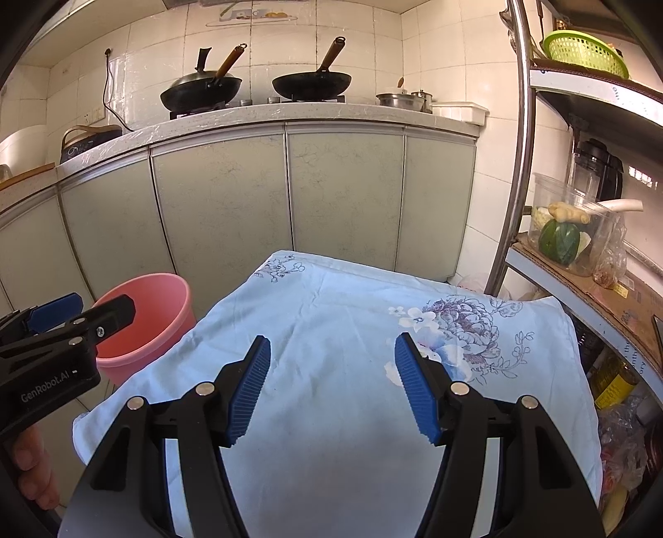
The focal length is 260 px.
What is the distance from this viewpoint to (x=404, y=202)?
86.2 centimetres

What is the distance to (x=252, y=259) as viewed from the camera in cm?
78.0

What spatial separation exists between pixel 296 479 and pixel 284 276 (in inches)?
11.12

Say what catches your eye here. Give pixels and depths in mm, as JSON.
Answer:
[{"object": "bucket", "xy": [141, 319], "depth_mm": 395}, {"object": "metal shelf rack", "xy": [518, 166], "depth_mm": 375}, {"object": "cloth", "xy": [352, 331], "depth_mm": 299}]

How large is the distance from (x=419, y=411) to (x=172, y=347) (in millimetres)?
287

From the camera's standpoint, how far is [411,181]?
0.828 meters

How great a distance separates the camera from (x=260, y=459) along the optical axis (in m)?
0.164

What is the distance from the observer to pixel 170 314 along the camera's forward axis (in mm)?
424

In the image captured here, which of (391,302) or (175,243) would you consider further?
(175,243)

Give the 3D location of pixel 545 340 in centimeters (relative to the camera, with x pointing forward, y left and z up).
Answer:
(24.2, -28.2, -8.9)

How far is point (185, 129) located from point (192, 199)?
0.662ft

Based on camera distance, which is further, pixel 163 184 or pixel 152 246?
pixel 152 246

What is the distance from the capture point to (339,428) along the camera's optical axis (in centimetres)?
19.4

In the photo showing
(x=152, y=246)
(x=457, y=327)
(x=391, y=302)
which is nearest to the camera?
(x=457, y=327)

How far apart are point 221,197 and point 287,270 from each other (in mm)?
409

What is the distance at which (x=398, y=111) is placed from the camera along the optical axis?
2.204 feet

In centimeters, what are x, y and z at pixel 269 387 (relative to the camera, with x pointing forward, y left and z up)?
(23.1, 6.2, -11.3)

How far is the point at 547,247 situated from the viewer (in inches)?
14.09
